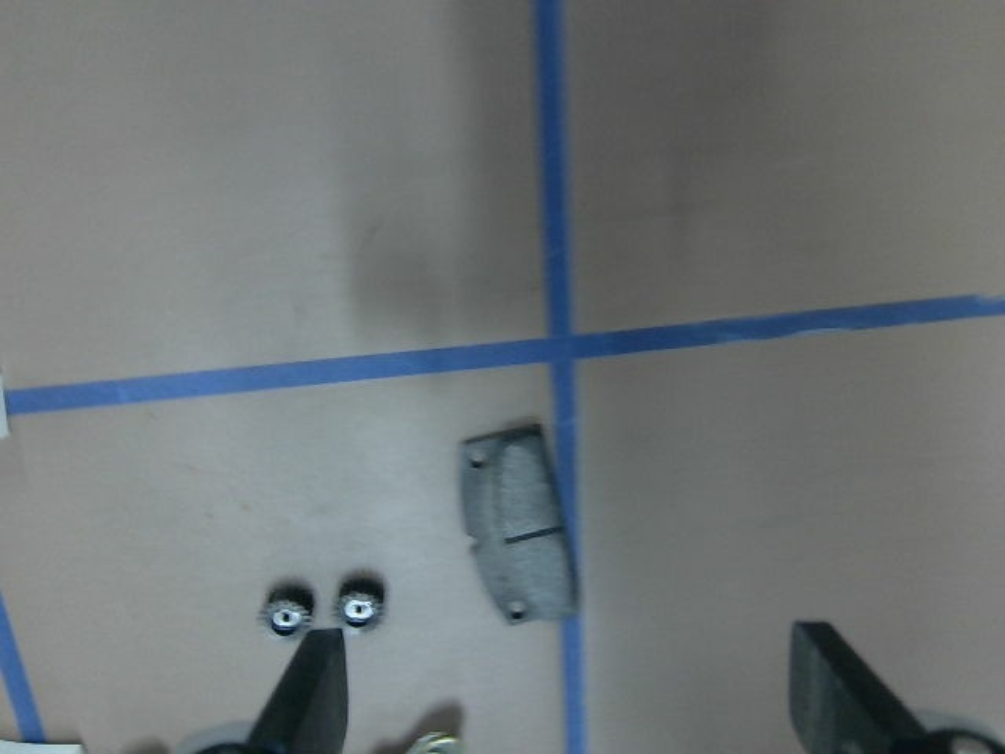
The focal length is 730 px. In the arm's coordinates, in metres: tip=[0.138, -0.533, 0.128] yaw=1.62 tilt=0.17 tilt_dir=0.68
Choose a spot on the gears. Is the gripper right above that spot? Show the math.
Gears: pixel (361, 605)
Going straight down, the gripper lands at: (504, 438)
Gap right in the picture ≈ -0.064 m
Gap up in the picture ≈ -0.074 m
Picture right, in the arm's axes = (cos(yaw), sin(yaw)) = (cos(1.62), sin(1.62)) = (-0.049, 0.999)
Picture up, in the arm's axes = (-sin(yaw), cos(yaw)) = (-0.999, -0.049)
Move = gap right * picture right + gap up * picture up = -0.064 * (-0.049, 0.999) + (-0.074) * (-0.999, -0.049) = (0.077, -0.060) m
Goal = tip + move = (0.138, -0.533) + (0.077, -0.060) = (0.215, -0.593) m
Distance to move = sqrt(0.077^2 + (-0.060)^2) = 0.098 m
Lined up (within 0.02 m)? 0.098 >= 0.02, so no
